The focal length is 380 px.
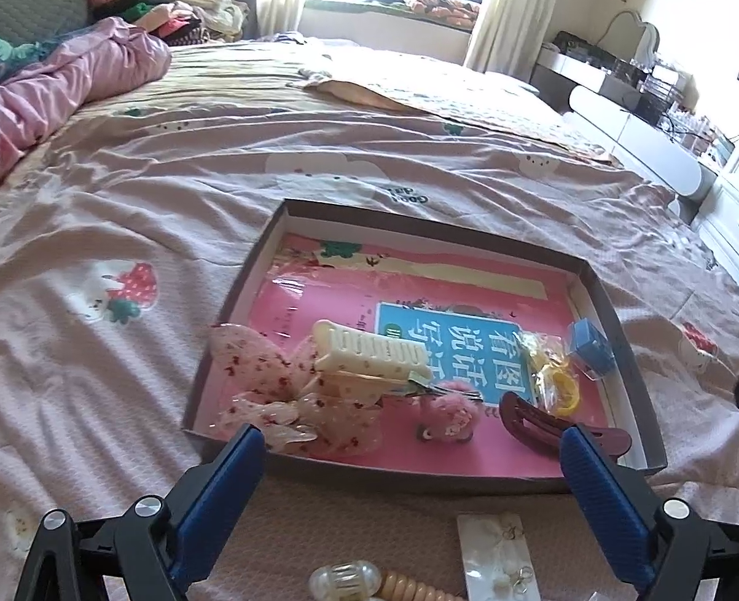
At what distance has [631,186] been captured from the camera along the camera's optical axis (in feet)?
2.094

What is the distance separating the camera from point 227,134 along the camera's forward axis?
0.480 metres

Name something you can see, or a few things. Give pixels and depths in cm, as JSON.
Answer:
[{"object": "floral bow", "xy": [270, 379], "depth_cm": 20.1}, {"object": "blue box", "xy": [593, 345], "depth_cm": 25.3}, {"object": "shallow cardboard tray", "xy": [634, 383], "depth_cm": 23.7}, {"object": "pink fuzzy clip", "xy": [451, 419], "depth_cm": 20.1}, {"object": "earring card", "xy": [500, 560], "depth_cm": 15.3}, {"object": "maroon hair clip", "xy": [540, 425], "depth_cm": 22.3}]

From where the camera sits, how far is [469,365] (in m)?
0.261

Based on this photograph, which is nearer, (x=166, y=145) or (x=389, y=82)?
(x=166, y=145)

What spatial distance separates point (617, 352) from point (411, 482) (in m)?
0.214

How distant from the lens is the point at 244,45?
4.068ft

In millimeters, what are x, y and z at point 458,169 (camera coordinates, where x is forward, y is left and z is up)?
(510, -123, 190)

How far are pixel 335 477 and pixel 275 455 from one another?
0.035m

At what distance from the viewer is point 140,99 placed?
26.62 inches

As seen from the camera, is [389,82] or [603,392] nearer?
[603,392]

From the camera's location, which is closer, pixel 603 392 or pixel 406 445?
pixel 406 445

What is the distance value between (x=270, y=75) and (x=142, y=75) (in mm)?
365

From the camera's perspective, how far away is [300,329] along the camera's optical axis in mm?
267

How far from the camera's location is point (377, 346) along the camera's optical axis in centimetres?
21.8

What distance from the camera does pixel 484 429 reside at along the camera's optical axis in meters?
0.228

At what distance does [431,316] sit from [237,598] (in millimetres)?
238

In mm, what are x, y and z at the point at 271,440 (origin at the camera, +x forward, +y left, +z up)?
(163, 47, -63)
